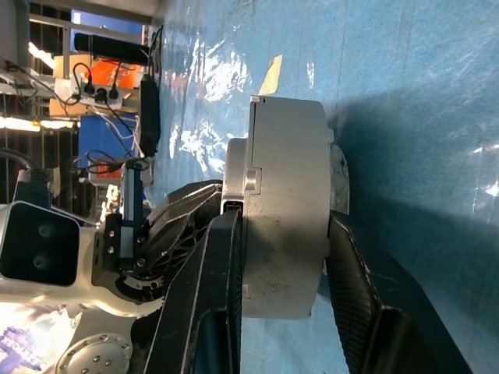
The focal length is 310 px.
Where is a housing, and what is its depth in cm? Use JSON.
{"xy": [284, 219], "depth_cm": 8.8}
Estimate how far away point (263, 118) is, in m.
0.10
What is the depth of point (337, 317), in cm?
8.0
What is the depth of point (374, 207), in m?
0.12
